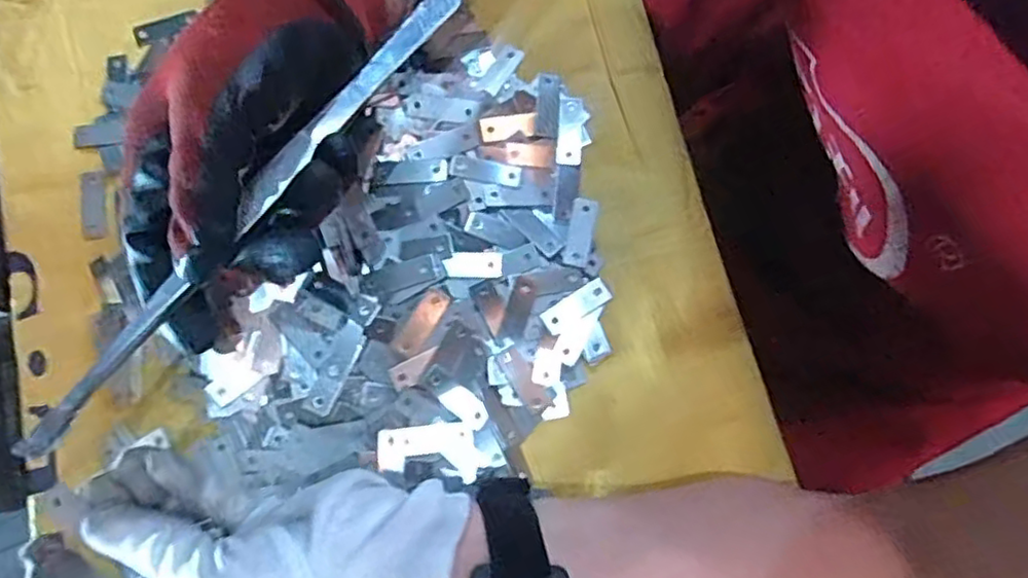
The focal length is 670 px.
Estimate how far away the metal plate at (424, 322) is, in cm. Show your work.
Endpoints: (443, 290), (400, 354)
Physical size ≈ 3.6 cm
Size in the image = sqrt((443 - 400)^2 + (354 - 290)^2) = 77 px
Depth = focal length * physical size / size in the image = 670 * 3.6 / 77 = 31.3 cm
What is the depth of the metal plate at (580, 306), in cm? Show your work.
Endpoints: (545, 326), (607, 287)
Physical size ≈ 3.5 cm
Size in the image = sqrt((607 - 545)^2 + (326 - 287)^2) = 73 px
Depth = focal length * physical size / size in the image = 670 * 3.5 / 73 = 32.1 cm
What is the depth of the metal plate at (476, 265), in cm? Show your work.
Endpoints: (443, 264), (502, 264)
Physical size ≈ 2.9 cm
Size in the image = 502 - 443 = 59 px
Depth = focal length * physical size / size in the image = 670 * 2.9 / 59 = 32.9 cm
